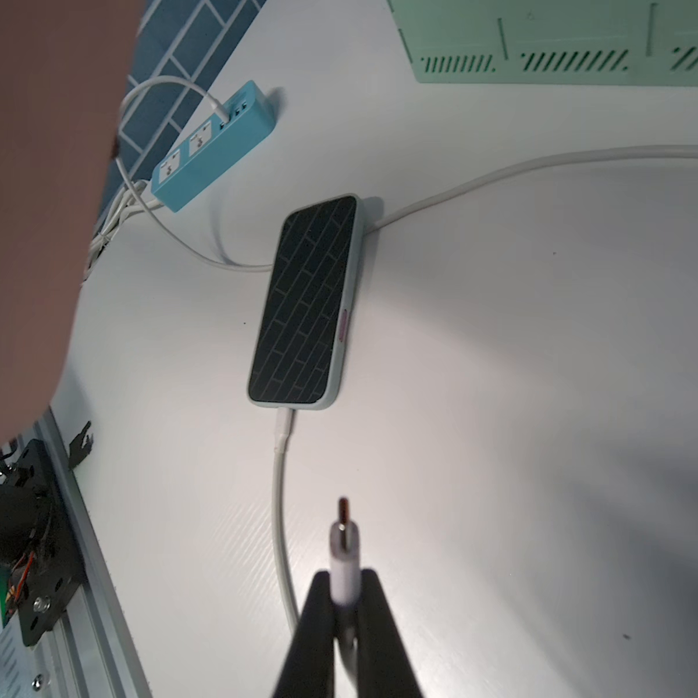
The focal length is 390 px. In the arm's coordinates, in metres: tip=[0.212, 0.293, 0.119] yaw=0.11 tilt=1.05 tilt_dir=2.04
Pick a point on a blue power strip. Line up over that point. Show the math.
Blue power strip: at (219, 143)
Spot straight below the gripper: (460, 585)
Error right in the image ≈ -0.187 m
Error up in the image ≈ 0.378 m
Image right, in the arm's axes = (cos(yaw), sin(yaw)) = (cos(0.11), sin(0.11)) = (0.994, 0.110)
Image up, in the arm's axes = (-sin(yaw), cos(yaw)) = (-0.110, 0.994)
Move = error right × image right + error up × image up = -0.187 × (0.994, 0.110) + 0.378 × (-0.110, 0.994) = (-0.227, 0.355) m
New position = tip + move = (0.212, 0.293) + (-0.227, 0.355) = (-0.015, 0.648) m
Distance to move = √((-0.227)² + 0.355²) = 0.421 m
Lined up before moving (within 0.02 m)? 0.421 ≥ 0.02, so no
